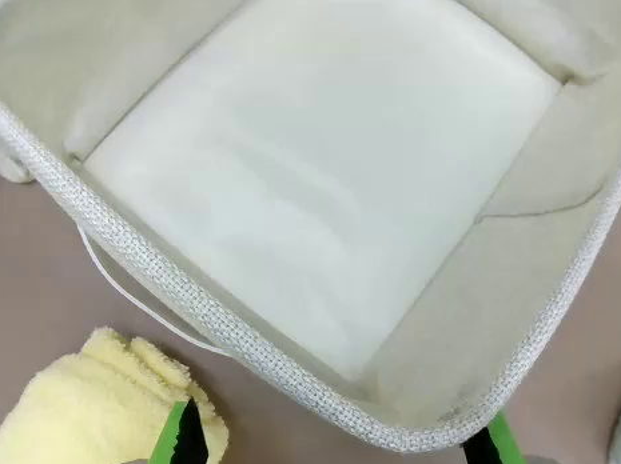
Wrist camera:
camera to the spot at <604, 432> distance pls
around 25.0 cm
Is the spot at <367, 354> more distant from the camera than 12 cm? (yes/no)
yes
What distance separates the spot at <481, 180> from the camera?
around 27.9 cm
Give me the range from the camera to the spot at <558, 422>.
around 25.0 cm
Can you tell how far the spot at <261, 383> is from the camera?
around 24.0 cm
